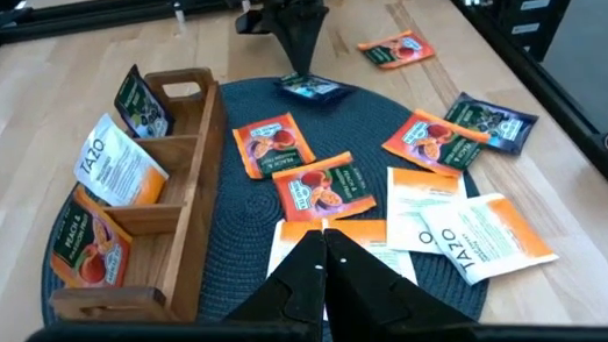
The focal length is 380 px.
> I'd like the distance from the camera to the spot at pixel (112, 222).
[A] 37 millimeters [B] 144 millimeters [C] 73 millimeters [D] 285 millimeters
D
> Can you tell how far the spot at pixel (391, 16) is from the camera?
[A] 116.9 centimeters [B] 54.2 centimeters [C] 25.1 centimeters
B
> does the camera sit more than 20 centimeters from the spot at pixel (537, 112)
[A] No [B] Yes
B
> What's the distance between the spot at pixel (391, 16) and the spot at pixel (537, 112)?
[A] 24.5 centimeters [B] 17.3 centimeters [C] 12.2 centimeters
A
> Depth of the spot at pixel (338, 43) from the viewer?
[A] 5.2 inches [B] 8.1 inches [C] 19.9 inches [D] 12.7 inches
C
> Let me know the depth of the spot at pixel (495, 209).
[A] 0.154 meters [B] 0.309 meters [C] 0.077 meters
B
